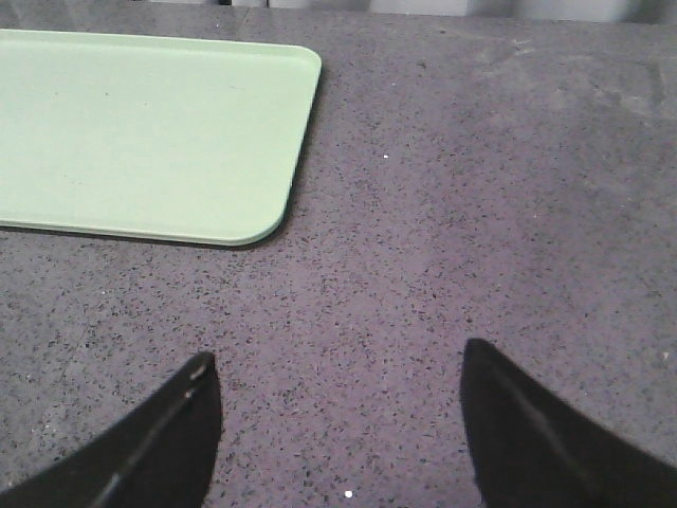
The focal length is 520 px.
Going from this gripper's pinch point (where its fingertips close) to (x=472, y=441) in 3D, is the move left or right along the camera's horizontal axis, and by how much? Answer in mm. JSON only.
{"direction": "right", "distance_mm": 25}

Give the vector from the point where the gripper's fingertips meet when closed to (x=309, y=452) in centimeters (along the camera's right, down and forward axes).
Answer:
(-1.6, 7.7, 15.4)

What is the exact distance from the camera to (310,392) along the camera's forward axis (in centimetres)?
29.3

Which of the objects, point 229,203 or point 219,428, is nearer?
point 219,428

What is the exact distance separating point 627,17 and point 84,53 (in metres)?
0.600

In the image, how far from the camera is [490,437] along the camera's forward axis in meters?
0.097

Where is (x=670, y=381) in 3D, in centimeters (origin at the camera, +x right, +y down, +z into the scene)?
(18.9, 7.9, 29.6)

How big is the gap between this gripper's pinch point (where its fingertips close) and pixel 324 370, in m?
0.190

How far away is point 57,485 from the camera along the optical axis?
0.067 m

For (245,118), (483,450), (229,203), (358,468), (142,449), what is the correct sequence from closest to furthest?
(142,449) → (483,450) → (358,468) → (229,203) → (245,118)

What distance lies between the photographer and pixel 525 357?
1.007ft

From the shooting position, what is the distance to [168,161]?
42.5cm

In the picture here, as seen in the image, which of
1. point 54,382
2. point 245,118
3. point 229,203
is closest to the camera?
point 54,382

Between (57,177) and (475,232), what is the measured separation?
323 mm

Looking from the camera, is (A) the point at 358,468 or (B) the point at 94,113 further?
(B) the point at 94,113

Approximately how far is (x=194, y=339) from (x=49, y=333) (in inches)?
3.48

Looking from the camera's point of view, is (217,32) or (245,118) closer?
(245,118)

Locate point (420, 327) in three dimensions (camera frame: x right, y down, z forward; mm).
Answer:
(52, 53, 321)

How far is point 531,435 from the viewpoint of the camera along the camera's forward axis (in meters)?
0.078

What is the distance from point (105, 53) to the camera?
21.22 inches

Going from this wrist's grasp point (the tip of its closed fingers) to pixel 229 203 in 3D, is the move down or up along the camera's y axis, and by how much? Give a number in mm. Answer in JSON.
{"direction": "up", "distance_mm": 60}

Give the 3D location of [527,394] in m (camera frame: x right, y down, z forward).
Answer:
(0.032, 0.026, 0.088)

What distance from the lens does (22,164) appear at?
1.380ft

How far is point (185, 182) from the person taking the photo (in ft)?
1.336

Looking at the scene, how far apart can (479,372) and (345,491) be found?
18.6cm

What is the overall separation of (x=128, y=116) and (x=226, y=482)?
334mm

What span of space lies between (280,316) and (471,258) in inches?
5.33
